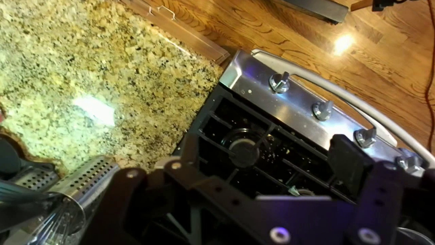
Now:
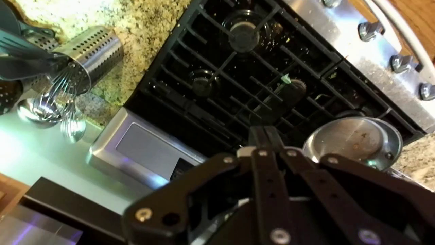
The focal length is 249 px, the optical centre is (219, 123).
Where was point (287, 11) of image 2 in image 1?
[283, 127]
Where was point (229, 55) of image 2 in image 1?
[232, 172]
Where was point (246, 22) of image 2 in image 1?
[245, 139]
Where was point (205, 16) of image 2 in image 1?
[204, 138]
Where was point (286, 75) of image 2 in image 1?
[293, 187]
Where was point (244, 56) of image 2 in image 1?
[246, 171]
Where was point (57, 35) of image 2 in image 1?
[56, 167]
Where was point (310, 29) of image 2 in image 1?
[308, 141]
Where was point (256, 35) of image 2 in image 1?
[256, 151]
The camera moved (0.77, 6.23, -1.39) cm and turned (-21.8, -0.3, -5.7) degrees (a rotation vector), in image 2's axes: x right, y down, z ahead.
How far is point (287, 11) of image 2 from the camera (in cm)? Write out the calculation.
Match in image 1: (283, 127)
Lens distortion: small
Without the rotation = (283, 127) rotated by (21.8, 0.3, 5.7) degrees = (293, 35)
Disparity in y = 35 - 11 = 24 px
Pixels from centre = 35 - 123 = -88 px
Depth = (focal length × move down - pixels from centre × move ahead) / disparity = (249 × 6.23 - (-88) × (-1.39)) / 24 = (1551.27 - 122.32) / 24 = 1428.95 / 24 = 59.5 cm
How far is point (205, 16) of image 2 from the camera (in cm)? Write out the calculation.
Match in image 1: (204, 138)
Lens distortion: small
Without the rotation = (204, 138) rotated by (21.8, 0.3, 5.7) degrees = (208, 39)
Disparity in y = 39 - 16 = 23 px
Pixels from centre = 39 - 123 = -84 px
Depth = (focal length × move down - pixels from centre × move ahead) / disparity = (249 × 6.23 - (-84) × (-1.39)) / 23 = (1551.27 - 116.76) / 23 = 1434.51 / 23 = 62.4 cm
